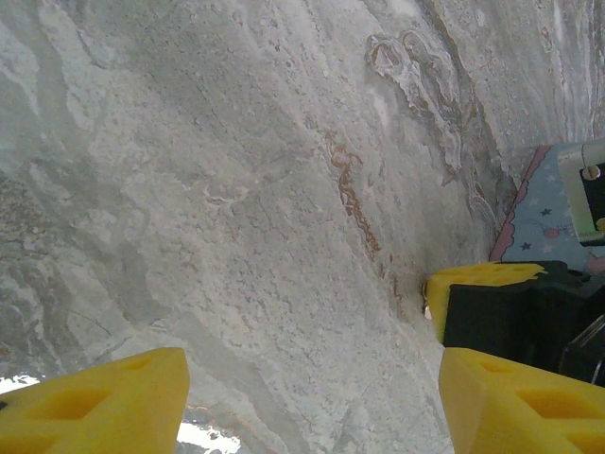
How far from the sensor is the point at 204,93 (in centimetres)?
14.7

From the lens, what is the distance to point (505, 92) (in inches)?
10.57

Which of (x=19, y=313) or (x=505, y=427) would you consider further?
(x=19, y=313)

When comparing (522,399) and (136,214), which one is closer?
(522,399)

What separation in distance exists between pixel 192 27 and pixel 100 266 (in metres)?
0.10

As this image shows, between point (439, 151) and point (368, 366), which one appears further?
point (439, 151)

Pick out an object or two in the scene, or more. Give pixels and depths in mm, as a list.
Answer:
- key (428, 294): 223 mm

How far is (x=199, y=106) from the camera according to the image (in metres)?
0.15

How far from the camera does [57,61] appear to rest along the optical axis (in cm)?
11.9

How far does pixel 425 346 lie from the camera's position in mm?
239

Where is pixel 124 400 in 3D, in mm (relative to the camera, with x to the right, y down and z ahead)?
(-32, 31, 65)

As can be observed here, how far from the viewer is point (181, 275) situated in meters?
0.15

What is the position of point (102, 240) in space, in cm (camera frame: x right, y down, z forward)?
(-7.3, 0.5, 13.1)

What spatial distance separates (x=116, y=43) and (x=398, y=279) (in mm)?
179

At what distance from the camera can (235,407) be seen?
0.544 feet

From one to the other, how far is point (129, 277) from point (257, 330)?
0.200ft

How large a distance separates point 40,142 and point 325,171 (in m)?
0.12

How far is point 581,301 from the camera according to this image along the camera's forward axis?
0.15 meters
